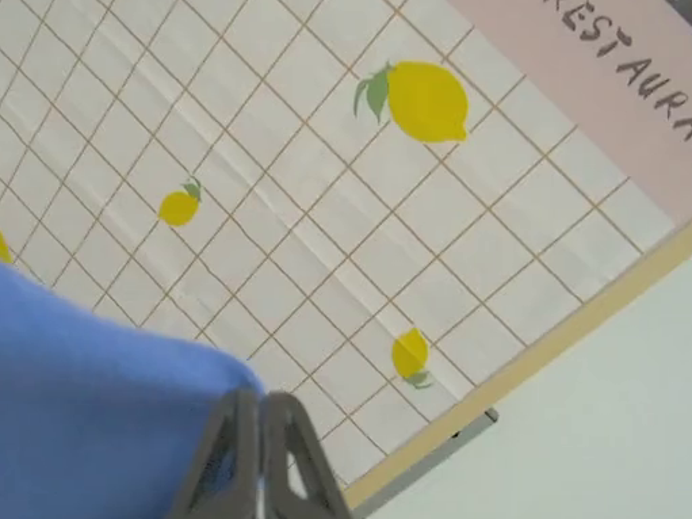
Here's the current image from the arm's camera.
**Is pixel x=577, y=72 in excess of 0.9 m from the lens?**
nope

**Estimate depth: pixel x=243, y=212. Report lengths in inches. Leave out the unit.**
21.9

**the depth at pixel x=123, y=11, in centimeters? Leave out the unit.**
54.7

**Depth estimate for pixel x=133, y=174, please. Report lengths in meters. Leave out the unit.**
0.575

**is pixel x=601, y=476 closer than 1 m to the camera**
yep

